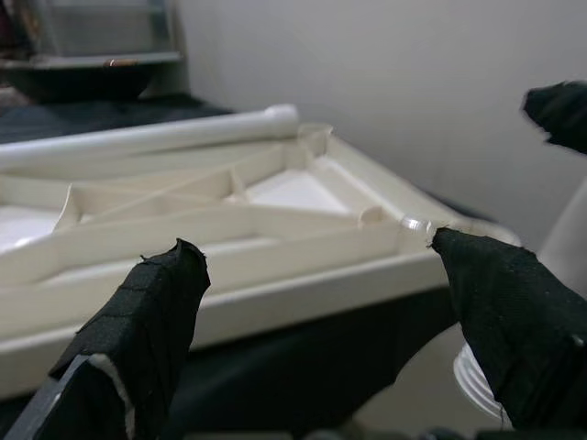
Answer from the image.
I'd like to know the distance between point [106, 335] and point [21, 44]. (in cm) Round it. 121 centimeters
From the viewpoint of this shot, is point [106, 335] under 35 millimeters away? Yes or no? no
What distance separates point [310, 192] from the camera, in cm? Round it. 45 centimeters
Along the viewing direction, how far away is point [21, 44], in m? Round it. 0.94 meters
